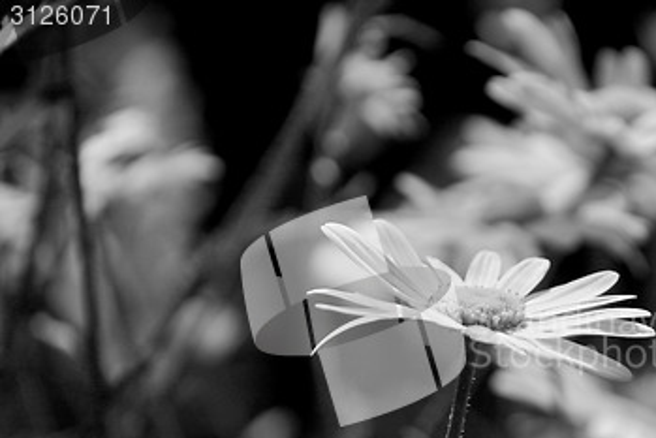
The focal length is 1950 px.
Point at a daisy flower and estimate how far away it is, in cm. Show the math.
Position in the image: (485, 299)
Edge pixels: (312, 292), (655, 333)
Span in the image = √((655 - 312)² + (333 - 292)²) = 345 px
Actual span ≈ 4.7 cm
Distance = focal length · actual span / span in the image = 1950 · 4.7 / 345 = 26.6 cm
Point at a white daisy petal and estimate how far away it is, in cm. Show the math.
Position in the image: (593, 329)
Edge pixels: (519, 331), (653, 329)
Span in the image = √((653 - 519)² + (331 - 329)²) = 134 px
Actual span ≈ 1.7 cm
Distance = focal length · actual span / span in the image = 1950 · 1.7 / 134 = 24.7 cm
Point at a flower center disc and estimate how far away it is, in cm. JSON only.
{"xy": [491, 309], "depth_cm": 26.3}
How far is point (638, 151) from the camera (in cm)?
37.4
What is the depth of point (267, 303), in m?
0.288
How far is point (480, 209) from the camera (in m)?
0.395
